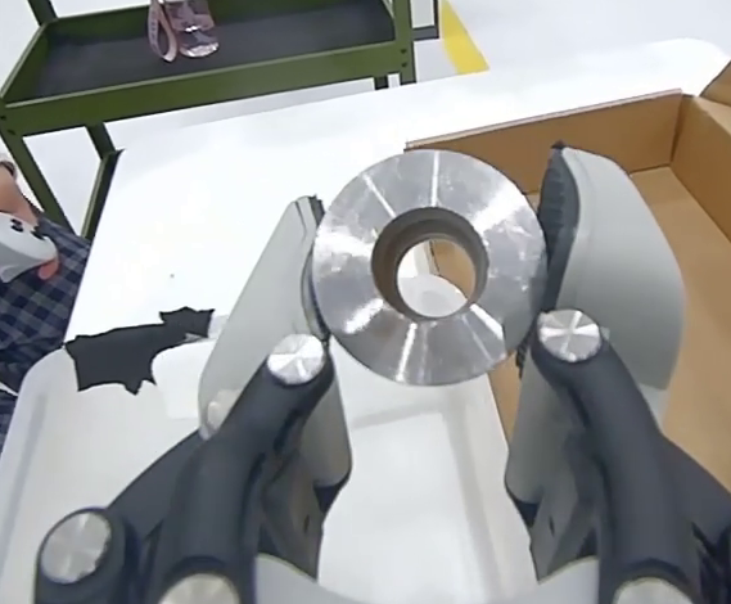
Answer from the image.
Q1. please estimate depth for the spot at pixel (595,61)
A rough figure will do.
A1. 22 inches

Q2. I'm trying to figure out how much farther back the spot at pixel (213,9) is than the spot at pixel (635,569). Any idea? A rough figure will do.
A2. 45 inches

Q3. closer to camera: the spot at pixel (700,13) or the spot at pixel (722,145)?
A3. the spot at pixel (722,145)

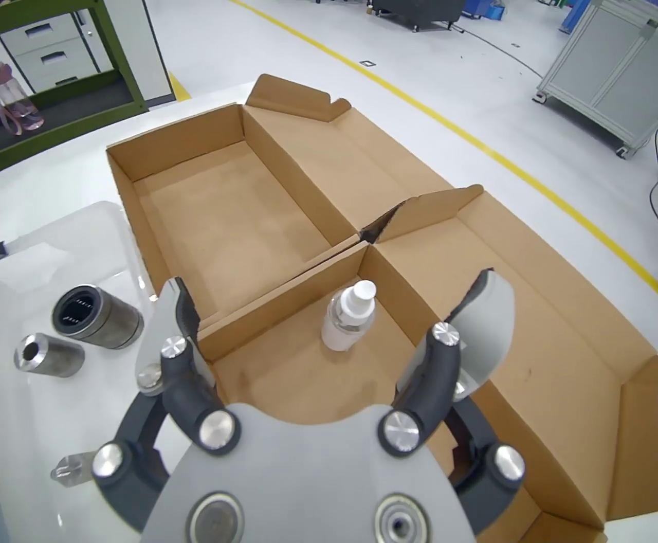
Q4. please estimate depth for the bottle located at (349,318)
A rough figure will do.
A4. 7 inches

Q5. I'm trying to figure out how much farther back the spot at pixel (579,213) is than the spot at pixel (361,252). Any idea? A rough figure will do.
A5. 41 inches

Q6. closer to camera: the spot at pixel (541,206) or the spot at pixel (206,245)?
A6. the spot at pixel (206,245)

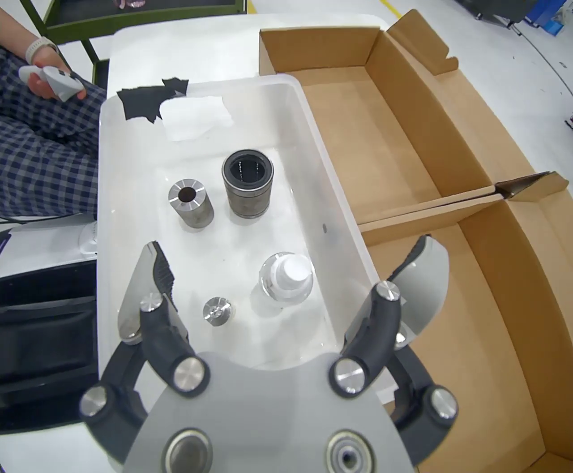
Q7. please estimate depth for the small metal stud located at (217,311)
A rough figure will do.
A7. 7 inches

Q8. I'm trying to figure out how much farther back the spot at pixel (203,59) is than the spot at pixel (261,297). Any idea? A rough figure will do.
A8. 5 inches

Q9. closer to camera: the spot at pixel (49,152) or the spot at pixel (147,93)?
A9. the spot at pixel (147,93)

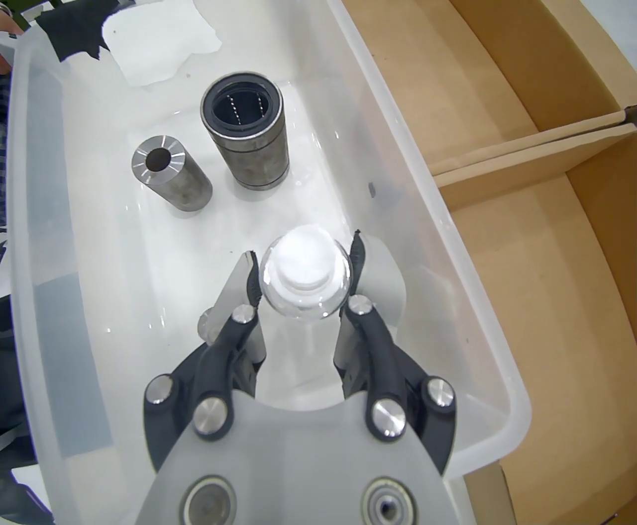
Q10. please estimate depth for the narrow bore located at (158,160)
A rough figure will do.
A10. 7 inches

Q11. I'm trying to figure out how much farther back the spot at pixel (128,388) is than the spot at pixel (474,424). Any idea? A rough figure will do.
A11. 3 inches

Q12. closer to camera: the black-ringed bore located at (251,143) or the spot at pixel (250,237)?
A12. the black-ringed bore located at (251,143)

